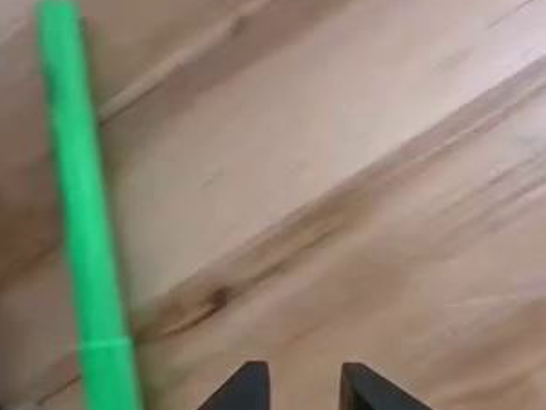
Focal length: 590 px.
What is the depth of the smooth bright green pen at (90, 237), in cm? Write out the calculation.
True size ≈ 1.0 cm
Endpoints: (64, 242), (112, 234)
Size in the image = √((112 − 64)² + (242 − 234)²) = 49 px
Distance = focal length × true size / size in the image = 590 × 1.0 / 49 = 12.0 cm
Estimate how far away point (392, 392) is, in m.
0.090
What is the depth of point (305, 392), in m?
0.135
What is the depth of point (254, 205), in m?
0.133
